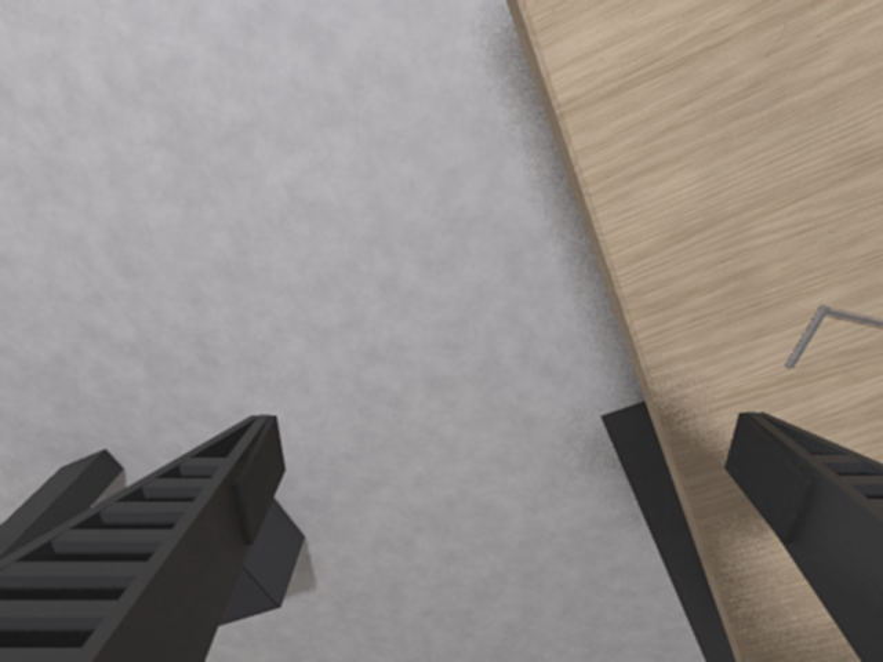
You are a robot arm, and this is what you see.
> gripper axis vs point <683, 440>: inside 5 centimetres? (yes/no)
No.
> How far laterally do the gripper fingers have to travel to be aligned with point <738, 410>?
Right: 11.7 centimetres.
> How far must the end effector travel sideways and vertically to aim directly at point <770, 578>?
Right: 16.0 centimetres, down: 17.2 centimetres.
